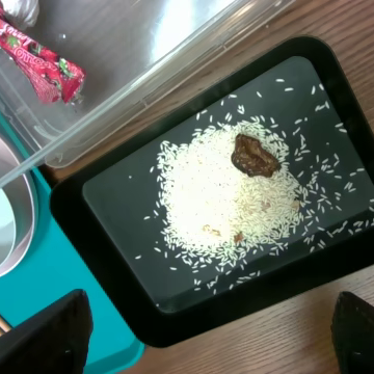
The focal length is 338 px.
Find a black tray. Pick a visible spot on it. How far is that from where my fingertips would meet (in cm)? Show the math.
Where the fingertips would meet: at (209, 309), depth ≈ 9.5 cm
Black tray: at (369, 224), depth ≈ 30.1 cm
Forward = object depth − fingertip depth = 30.1 − 9.5 = 20.6 cm
Right of the fingertips ≈ 14.3 cm
Down from the fingertips ≈ 0.0 cm
Distance = √(forward² + right² + down²) = √(20.6² + 14.3² + 0.0²) = 25.1 cm
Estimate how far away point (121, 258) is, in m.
0.351
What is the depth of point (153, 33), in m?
0.288
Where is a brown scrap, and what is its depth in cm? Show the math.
Position in the image: (256, 154)
Edge pixels: (234, 140), (268, 176)
Size in pixels = √((268 − 234)² + (176 − 140)²) = 50 px
Real size ≈ 4.1 cm
Distance from the camera = focal length × real size ÷ size in pixels = 338 × 4.1 ÷ 50 = 27.7 cm
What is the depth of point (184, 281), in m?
0.348
